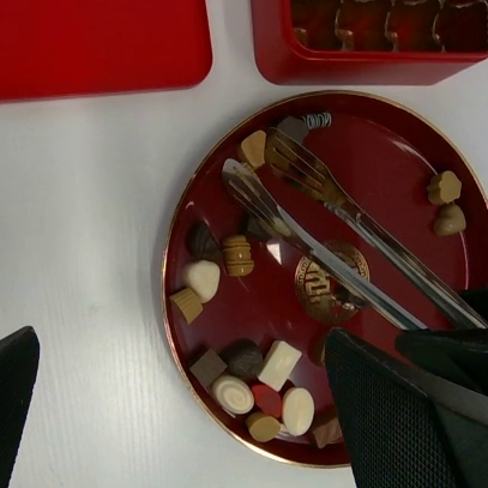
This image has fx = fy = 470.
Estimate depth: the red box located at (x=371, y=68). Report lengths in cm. 35.7
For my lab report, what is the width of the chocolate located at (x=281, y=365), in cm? 2.4
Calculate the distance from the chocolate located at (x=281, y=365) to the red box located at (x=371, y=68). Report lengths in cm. 23.8
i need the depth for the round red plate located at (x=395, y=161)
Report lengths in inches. 15.9
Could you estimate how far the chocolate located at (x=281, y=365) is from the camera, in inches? 14.6
